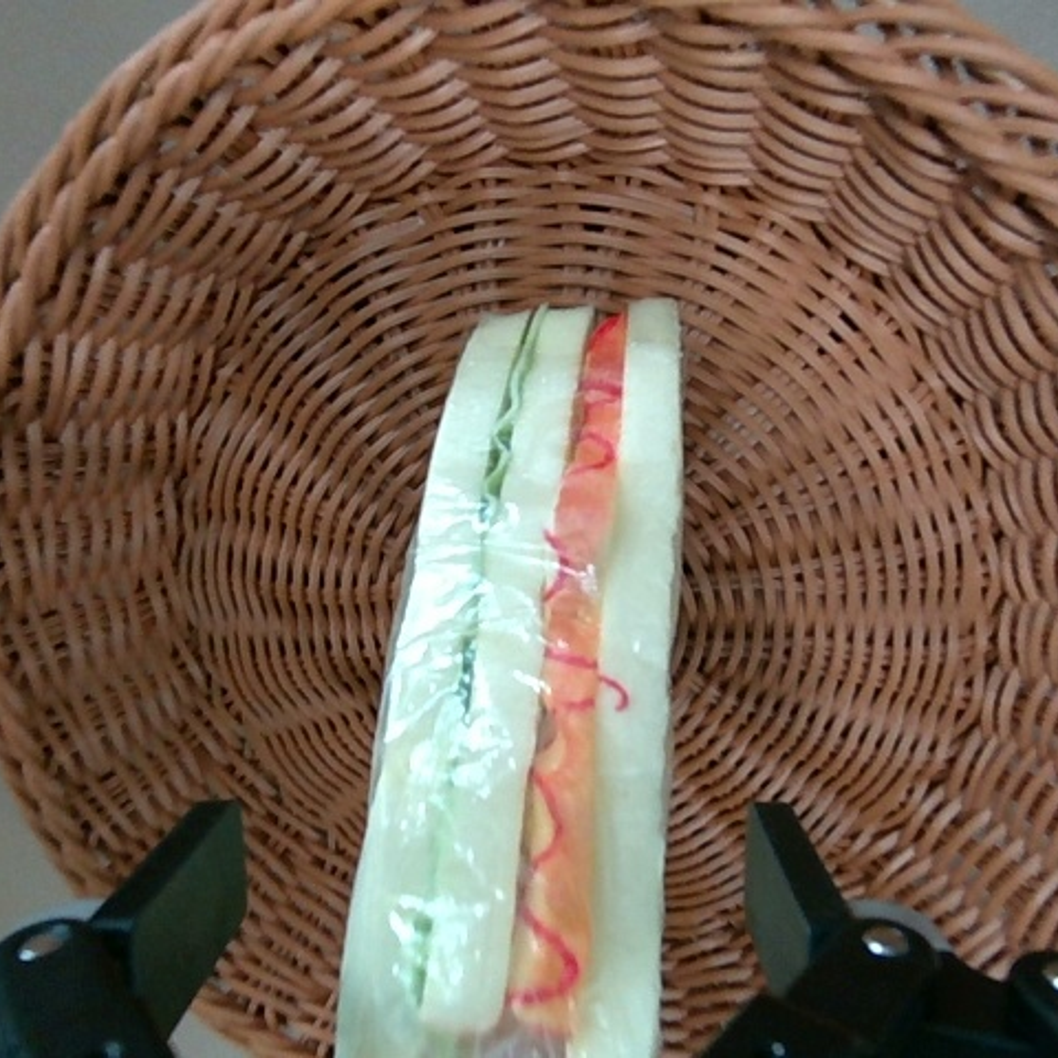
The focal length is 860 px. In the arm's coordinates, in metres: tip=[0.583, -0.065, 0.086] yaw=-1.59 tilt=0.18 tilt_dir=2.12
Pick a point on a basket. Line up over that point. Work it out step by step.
Basket: pixel (968, 627)
Going straight down, the gripper lands at: (502, 814)
Offset right in the picture ≈ 0.105 m
Offset up in the picture ≈ 0.014 m
Picture right, in the arm's axes = (cos(yaw), sin(yaw)) = (cos(-1.59), sin(-1.59)) = (-0.019, -1.000)
Picture up, in the arm's axes = (-sin(yaw), cos(yaw)) = (1.000, -0.019)
Move = offset right · picture right + offset up · picture up = 0.105 · (-0.019, -1.000) + 0.014 · (1.000, -0.019) = (0.012, -0.105) m
Goal = tip + move = (0.583, -0.065) + (0.012, -0.105) = (0.595, -0.170) m
Distance to move = √(0.012² + (-0.105)²) = 0.106 m
Lined up before moving (within 0.02 m)? 0.106 ≥ 0.02, so no
